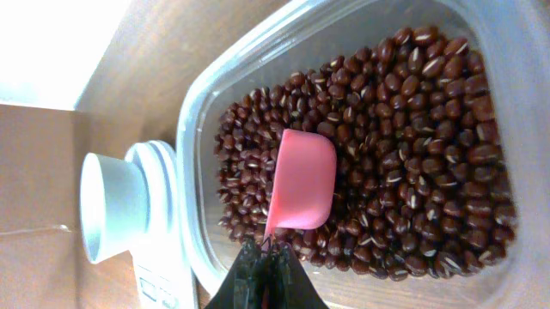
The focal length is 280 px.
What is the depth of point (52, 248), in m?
0.899
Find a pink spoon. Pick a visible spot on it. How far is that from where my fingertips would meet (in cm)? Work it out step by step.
Where the fingertips would meet: at (272, 256), depth ≈ 9.5 cm
Pink spoon: at (301, 204), depth ≈ 11.3 cm
Forward = object depth − fingertip depth = 11.3 − 9.5 = 1.8 cm
Right of the fingertips ≈ 1.2 cm
Down from the fingertips ≈ -1.4 cm
Distance = √(forward² + right² + down²) = √(1.8² + 1.2² + (-1.4)²) = 2.6 cm
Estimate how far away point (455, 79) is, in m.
0.087
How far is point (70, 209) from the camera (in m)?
0.945
